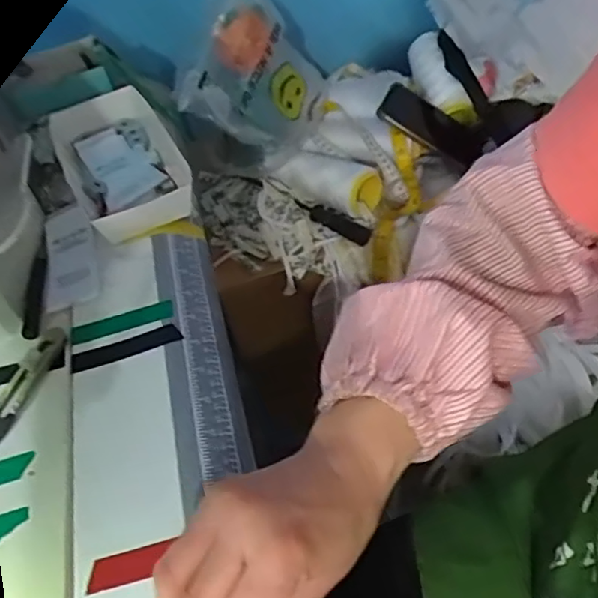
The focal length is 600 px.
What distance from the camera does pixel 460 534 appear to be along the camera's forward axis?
1.533 feet

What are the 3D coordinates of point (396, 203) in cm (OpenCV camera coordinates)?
(12.3, -12.0, 75.0)

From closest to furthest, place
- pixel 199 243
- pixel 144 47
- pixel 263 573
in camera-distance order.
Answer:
1. pixel 263 573
2. pixel 199 243
3. pixel 144 47

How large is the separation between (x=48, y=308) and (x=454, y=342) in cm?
31.0

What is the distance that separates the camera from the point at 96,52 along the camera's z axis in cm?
64.7

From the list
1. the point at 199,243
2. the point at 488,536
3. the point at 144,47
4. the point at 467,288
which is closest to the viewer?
the point at 467,288

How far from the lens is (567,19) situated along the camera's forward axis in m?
0.711

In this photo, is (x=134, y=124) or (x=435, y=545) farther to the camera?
(x=134, y=124)

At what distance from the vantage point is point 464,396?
0.322 metres

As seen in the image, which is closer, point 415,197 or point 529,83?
point 529,83

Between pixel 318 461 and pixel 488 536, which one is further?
pixel 488 536

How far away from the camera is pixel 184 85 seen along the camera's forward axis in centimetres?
69.0

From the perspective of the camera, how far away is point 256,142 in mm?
714

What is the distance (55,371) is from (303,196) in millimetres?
434

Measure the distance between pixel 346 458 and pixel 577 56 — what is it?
2.147 ft

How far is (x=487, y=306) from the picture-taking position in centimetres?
33.3

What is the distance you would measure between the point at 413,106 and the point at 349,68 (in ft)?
0.607

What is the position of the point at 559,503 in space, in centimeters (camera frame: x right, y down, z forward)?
(20.1, 15.8, 46.2)

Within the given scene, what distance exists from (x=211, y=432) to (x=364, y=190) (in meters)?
0.429

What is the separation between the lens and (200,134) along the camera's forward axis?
0.783 metres

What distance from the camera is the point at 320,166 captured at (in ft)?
2.494

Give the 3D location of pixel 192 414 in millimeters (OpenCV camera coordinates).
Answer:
(-69, 75, 388)

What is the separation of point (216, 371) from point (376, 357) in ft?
0.434
